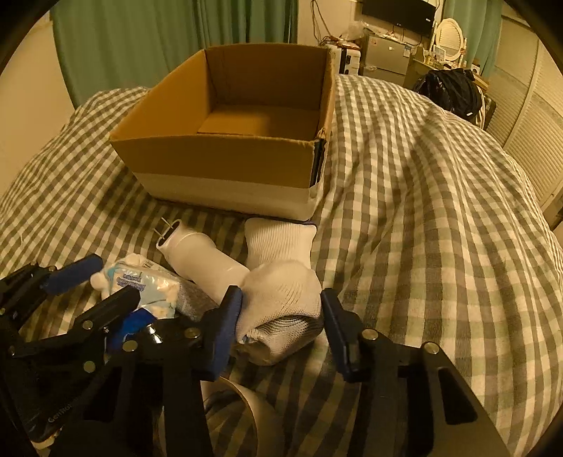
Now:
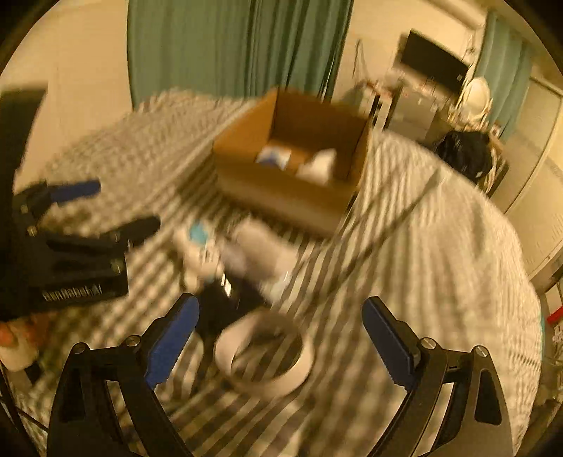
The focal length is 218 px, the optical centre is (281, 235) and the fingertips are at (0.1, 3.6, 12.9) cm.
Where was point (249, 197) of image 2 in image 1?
[180, 192]
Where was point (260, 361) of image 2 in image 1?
[219, 438]
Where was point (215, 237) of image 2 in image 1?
[146, 262]
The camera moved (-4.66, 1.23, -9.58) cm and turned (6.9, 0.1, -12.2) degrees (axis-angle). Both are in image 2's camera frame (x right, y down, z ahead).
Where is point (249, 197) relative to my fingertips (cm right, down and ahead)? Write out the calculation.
Same point in image 1: (180, 192)
Lens distortion: too large to triangulate
Estimated depth ≈ 28.1 cm
Right of the camera = (x - centre x) × depth / focal length = (249 - 281) × 28.1 / 218 = -4.1 cm
Down from the camera = (y - centre y) × depth / focal length = (197 - 235) × 28.1 / 218 = -4.9 cm
Offset = (right, down, depth) - fingertips = (-4.1, -4.9, 28.1) - (0.1, 3.6, 12.9) = (-4.2, -8.5, 15.2) cm
Between the fingers? no
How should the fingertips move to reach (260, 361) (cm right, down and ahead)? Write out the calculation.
Same point in image 1: (219, 438)
Lens distortion: too large to triangulate
Estimated depth ≈ 15.8 cm
Right of the camera ≈ -1.7 cm
Down from the camera ≈ 10.5 cm
Offset = (right, down, depth) - fingertips = (-1.7, 10.5, 15.8) - (0.1, 3.6, 12.9) = (-1.8, 6.9, 2.9) cm
Between the fingers? no
